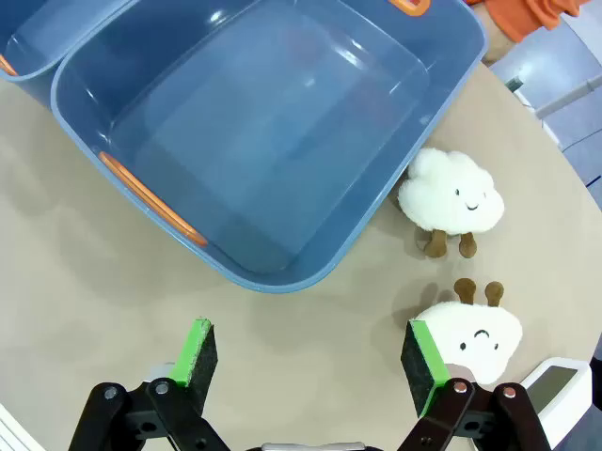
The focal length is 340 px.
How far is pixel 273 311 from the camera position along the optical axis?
0.244 m

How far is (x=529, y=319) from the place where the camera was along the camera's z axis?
28.5 centimetres

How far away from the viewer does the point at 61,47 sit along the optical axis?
0.758 feet

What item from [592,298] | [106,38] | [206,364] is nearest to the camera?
[206,364]

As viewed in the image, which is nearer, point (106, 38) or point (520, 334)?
point (106, 38)

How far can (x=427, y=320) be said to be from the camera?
0.233m

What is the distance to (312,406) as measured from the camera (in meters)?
0.238

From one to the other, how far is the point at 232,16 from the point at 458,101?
23.5 cm

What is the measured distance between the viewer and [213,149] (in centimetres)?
24.5

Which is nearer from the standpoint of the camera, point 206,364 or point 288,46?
point 206,364

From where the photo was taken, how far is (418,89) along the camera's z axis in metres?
0.283

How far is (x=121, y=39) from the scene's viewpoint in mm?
178

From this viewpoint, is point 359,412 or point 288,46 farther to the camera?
point 288,46

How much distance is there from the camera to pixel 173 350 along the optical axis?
22.7cm

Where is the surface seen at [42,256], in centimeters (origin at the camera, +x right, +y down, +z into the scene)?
(-20.8, 2.0, 21.7)

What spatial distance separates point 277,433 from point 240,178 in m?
0.198

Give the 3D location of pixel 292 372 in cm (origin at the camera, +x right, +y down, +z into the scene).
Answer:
(-0.8, 10.6, 24.0)

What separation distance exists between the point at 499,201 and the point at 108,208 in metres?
0.316

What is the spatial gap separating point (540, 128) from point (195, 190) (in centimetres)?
38.8

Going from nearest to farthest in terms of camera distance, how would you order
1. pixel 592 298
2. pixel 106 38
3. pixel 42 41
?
pixel 106 38 → pixel 42 41 → pixel 592 298

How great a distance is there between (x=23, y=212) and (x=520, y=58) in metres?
1.806

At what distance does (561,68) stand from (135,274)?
6.708 feet

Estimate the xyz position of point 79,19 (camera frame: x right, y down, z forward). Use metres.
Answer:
(-0.221, -0.210, 0.237)
